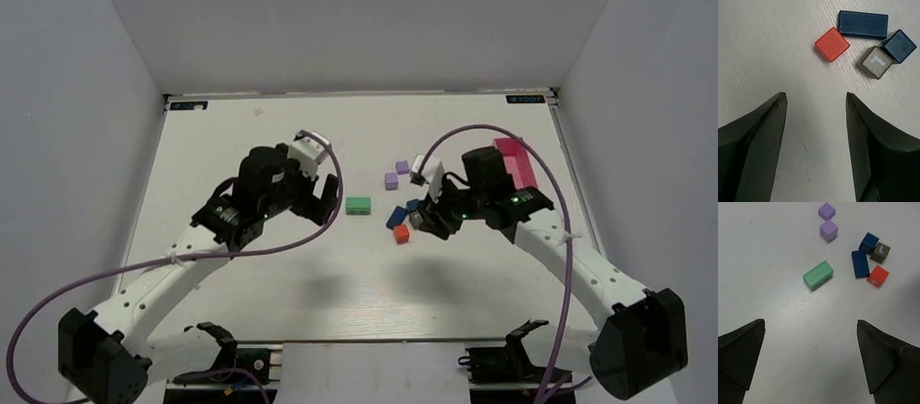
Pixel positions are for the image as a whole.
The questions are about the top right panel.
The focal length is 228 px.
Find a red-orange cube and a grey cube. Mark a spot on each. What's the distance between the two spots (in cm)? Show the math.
Red-orange cube: at (832, 44), depth: about 25.8 cm
Grey cube: at (875, 62), depth: about 26.1 cm
Offset in the image plane: about 5.4 cm
Depth offset = 26.1 - 25.8 = 0.3 cm
Distance = sqrt(offset in the image plane^2 + depth offset^2) = sqrt(5.4^2 + 0.3^2) = 5.4 cm
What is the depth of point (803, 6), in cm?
28.5
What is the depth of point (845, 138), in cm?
29.1
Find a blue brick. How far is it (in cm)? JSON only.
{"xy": [863, 24], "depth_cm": 27.4}
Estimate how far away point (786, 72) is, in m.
0.286
